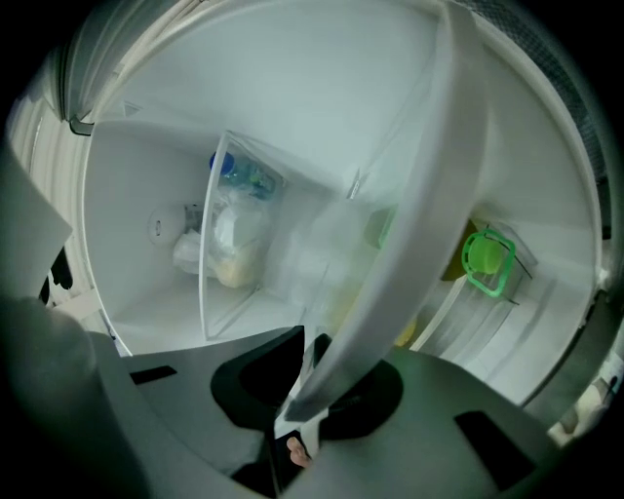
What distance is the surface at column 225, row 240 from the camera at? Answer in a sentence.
Its depth is about 273 millimeters.

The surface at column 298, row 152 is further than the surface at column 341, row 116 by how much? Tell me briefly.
102 millimeters more distance.

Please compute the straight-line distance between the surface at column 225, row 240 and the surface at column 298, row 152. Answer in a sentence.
I'd say 214 millimeters.

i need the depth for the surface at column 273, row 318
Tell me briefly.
About 416 millimeters from the camera.

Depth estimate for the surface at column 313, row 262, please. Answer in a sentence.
The depth is 473 millimeters.

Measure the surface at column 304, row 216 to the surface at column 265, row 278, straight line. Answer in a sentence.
It comes to 259 millimeters.

